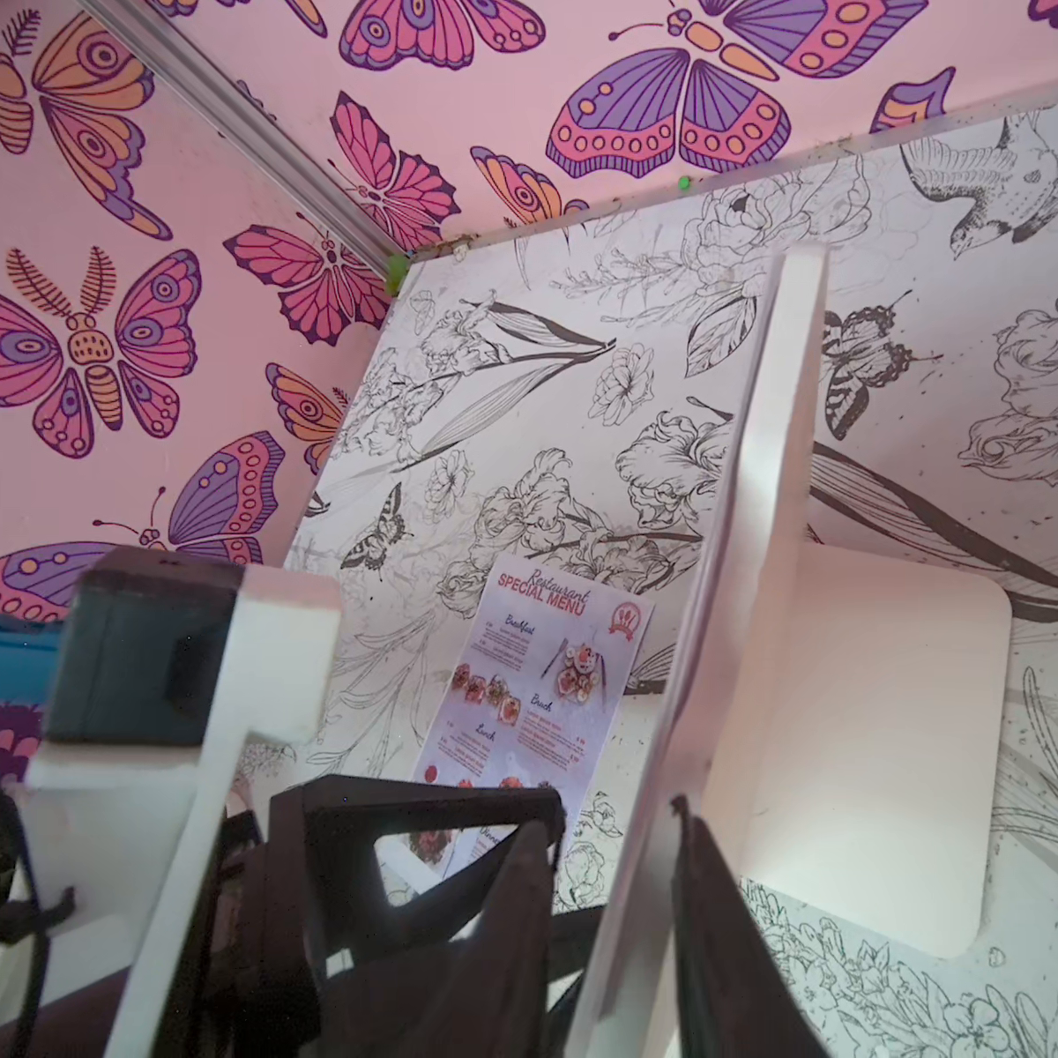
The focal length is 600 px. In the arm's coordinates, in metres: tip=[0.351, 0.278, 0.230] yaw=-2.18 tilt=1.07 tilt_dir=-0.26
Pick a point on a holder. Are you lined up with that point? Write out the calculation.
Holder: at (776, 440)
Where the gripper would land if it went straight down: (618, 858)
Error right in the image ≈ 0.035 m
Error up in the image ≈ 0.066 m
Image right, in the arm's axes = (cos(yaw), sin(yaw)) = (cos(-2.18), sin(-2.18)) = (-0.572, -0.820)
Image up, in the arm's axes = (-sin(yaw), cos(yaw)) = (0.820, -0.572)
Move = error right × image right + error up × image up = 0.035 × (-0.572, -0.820) + 0.066 × (0.820, -0.572) = (0.034, -0.066) m
New position = tip + move = (0.351, 0.278) + (0.034, -0.066) = (0.385, 0.212) m
Length of the move = √(0.034² + (-0.066)²) = 0.074 m
Lined up (within 0.02 m)? 0.074 ≥ 0.02, so no
